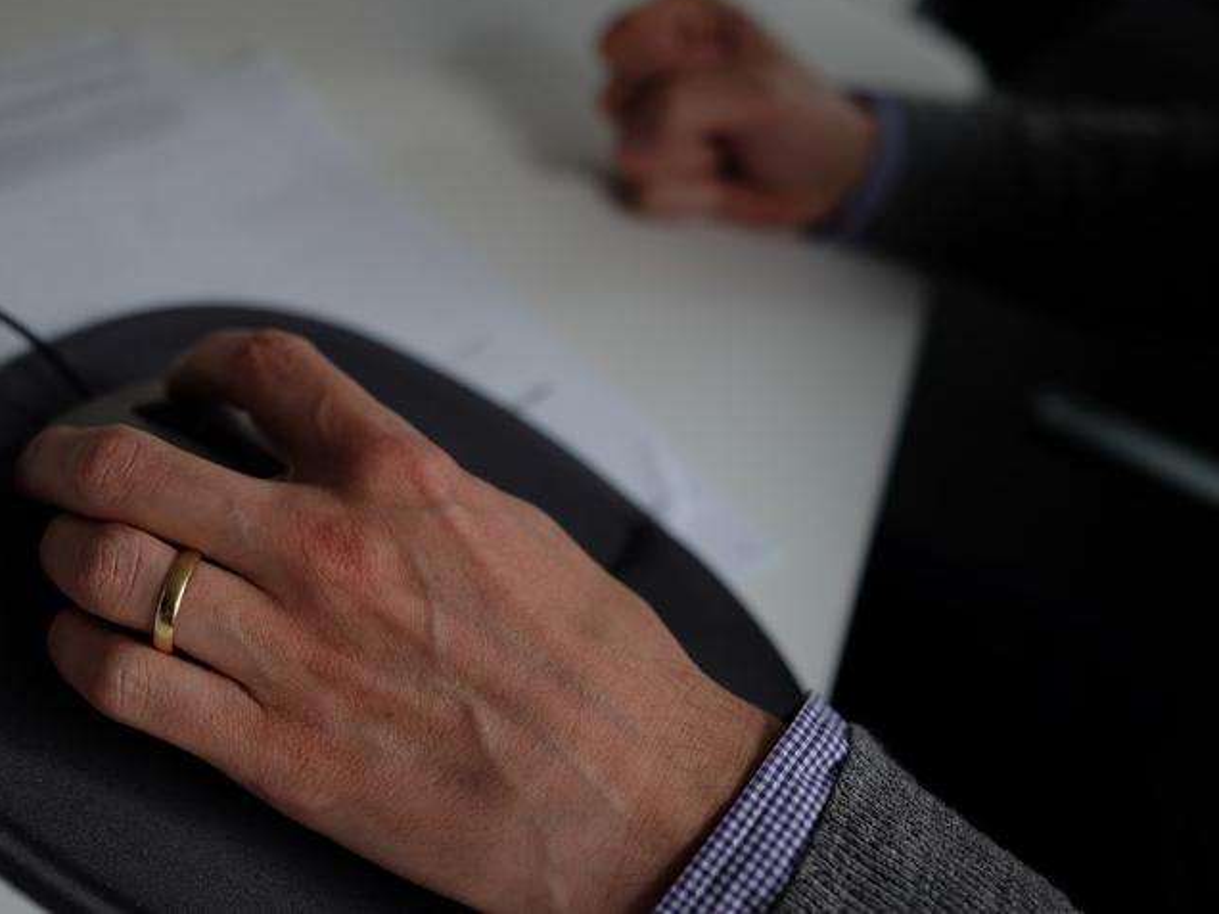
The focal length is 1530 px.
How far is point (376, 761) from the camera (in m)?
0.310
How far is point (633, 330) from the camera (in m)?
0.448
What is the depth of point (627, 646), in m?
0.337
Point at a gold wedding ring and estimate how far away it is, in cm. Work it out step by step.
Pixel: (173, 598)
Edges: (158, 650), (188, 548)
Apparent span = sqrt((188 - 158)^2 + (650 - 548)^2) = 106 px
Actual span: about 2.1 cm
Distance from the camera = focal length * actual span / apparent span = 1530 * 2.1 / 106 = 30.3 cm
